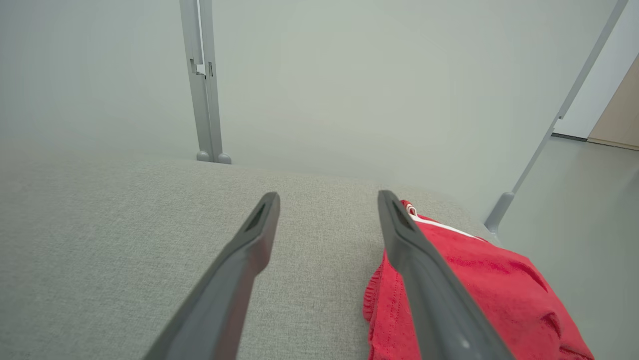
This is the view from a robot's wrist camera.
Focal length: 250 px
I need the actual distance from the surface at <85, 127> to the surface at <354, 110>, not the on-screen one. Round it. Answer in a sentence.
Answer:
The actual distance between the surface at <85, 127> and the surface at <354, 110> is close to 33 inches.
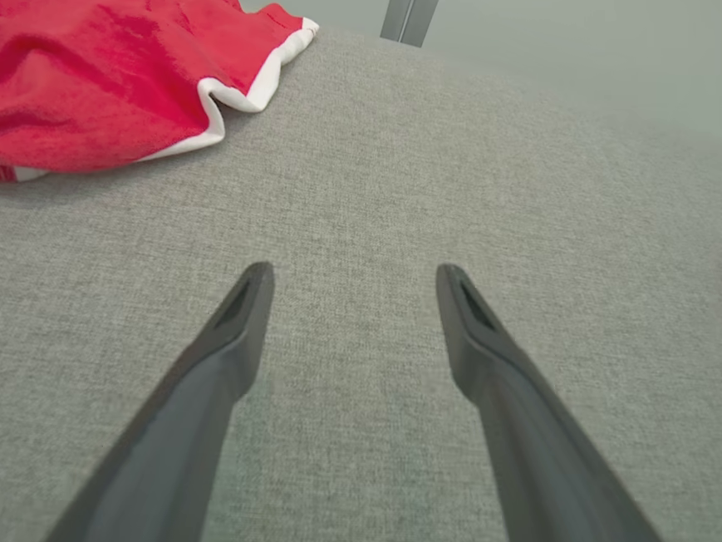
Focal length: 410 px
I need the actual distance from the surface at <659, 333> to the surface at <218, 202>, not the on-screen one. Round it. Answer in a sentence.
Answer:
The actual distance between the surface at <659, 333> and the surface at <218, 202> is close to 8 inches.
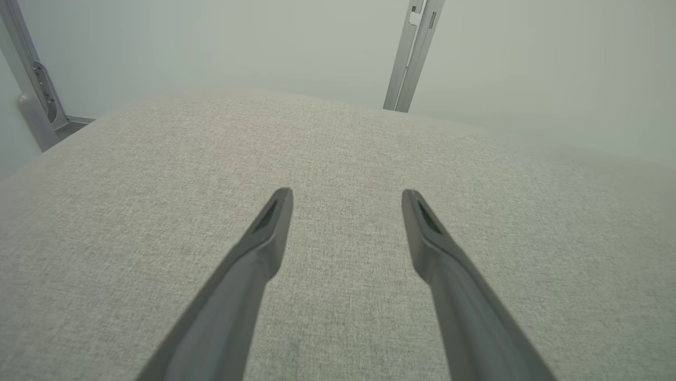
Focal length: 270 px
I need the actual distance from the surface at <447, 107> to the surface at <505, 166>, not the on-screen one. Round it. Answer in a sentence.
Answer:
The actual distance between the surface at <447, 107> and the surface at <505, 166> is close to 18 inches.
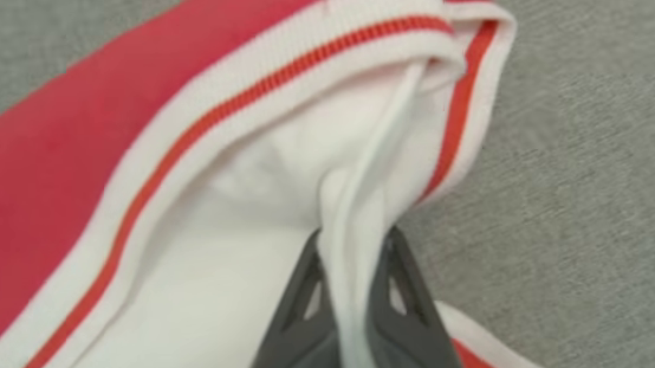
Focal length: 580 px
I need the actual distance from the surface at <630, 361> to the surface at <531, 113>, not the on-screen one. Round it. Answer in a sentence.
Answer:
The actual distance between the surface at <630, 361> and the surface at <531, 113> is close to 3 inches.
